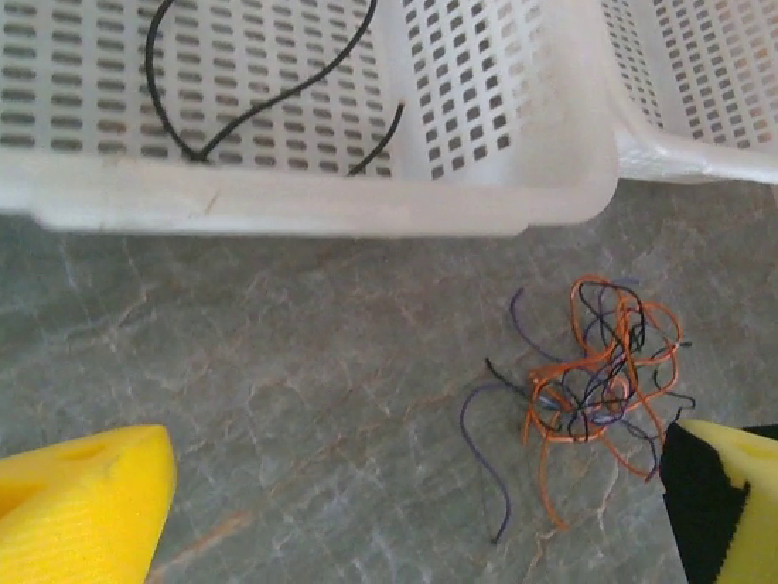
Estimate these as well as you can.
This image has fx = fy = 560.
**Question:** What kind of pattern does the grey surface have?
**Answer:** Marble-like veins

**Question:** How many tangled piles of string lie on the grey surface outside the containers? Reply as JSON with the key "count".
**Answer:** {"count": 1}

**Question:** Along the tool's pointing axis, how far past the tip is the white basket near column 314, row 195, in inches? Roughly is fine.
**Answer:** 3

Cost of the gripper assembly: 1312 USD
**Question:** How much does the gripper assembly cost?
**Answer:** 1312 USD

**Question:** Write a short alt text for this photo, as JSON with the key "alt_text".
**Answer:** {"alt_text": "Yellow gripper fingers above a grey surface with a tangle of colourful cords and white plastic baskets"}

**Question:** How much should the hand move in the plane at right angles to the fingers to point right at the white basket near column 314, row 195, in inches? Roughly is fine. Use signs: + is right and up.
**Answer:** [-1, 1]

